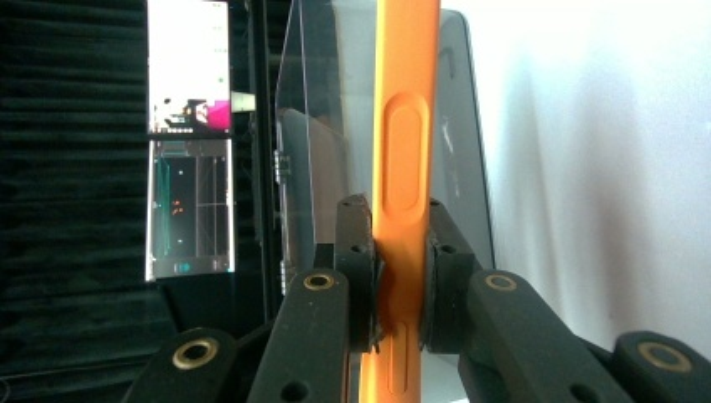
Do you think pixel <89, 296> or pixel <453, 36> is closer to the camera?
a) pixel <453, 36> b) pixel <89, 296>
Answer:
a)
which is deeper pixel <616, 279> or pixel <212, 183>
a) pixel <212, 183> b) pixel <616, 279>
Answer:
a)
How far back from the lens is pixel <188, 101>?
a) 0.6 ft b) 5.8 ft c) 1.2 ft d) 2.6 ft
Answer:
b)
